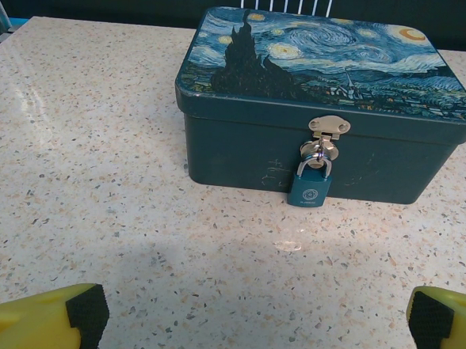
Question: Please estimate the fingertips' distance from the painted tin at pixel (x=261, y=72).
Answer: Measured from the fingertips, the painted tin at pixel (x=261, y=72) is 0.137 m away.

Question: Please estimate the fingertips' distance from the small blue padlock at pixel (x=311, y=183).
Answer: Measured from the fingertips, the small blue padlock at pixel (x=311, y=183) is 0.117 m away.

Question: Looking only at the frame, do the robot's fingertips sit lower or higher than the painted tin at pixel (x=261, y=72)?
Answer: The robot's fingertips are lower in the frame.

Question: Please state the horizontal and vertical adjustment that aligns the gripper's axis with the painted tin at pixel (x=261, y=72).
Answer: Aligning the claw with the painted tin at pixel (x=261, y=72) in the end effector's frame takes 0.003 m to the right and 0.051 m up.

